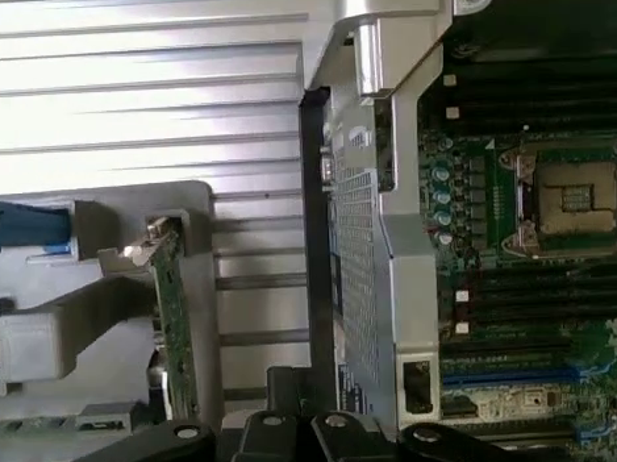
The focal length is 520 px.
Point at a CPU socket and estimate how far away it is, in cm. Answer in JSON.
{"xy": [579, 186], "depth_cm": 33.7}
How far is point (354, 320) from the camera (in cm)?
27.2
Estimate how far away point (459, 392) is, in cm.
34.4
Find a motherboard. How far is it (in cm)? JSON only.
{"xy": [547, 155], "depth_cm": 33.7}
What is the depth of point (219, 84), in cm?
35.8
